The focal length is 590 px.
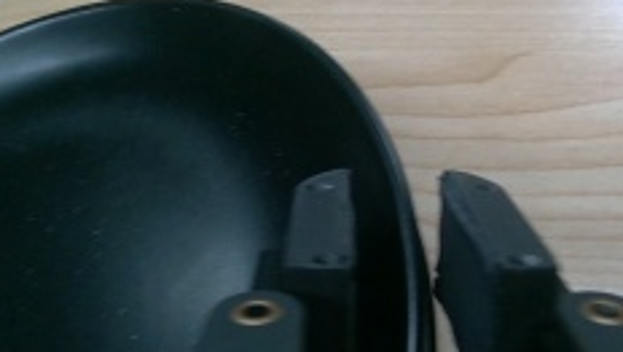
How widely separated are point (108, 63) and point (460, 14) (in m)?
0.12

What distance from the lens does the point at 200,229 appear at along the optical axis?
0.535ft

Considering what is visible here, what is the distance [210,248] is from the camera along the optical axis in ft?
0.52

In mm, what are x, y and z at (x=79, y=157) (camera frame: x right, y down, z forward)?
(-72, -6, 186)

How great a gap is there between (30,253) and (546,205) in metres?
0.15

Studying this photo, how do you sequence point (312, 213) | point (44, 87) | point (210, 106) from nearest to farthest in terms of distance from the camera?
1. point (312, 213)
2. point (210, 106)
3. point (44, 87)

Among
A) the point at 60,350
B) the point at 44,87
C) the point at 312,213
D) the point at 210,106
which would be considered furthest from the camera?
the point at 44,87

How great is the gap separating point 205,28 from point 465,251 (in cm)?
11.7

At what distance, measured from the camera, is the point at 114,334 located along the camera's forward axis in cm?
15.1

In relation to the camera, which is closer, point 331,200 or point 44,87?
point 331,200

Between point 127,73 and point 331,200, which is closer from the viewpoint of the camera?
point 331,200

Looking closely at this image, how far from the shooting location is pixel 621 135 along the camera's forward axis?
155mm

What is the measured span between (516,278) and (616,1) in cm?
15.4

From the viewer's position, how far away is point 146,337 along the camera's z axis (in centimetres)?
14.7

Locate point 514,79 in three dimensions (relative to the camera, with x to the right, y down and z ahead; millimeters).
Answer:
(63, -30, 179)

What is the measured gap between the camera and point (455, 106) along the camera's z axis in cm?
18.0

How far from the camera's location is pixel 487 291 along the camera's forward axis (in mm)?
71

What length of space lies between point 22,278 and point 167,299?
49 millimetres

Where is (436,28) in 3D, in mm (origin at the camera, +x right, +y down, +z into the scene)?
(44, -52, 204)

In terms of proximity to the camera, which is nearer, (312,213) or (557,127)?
(312,213)

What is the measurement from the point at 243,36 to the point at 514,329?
0.12 metres

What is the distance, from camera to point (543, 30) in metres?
0.19

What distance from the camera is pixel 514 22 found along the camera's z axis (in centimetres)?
19.4
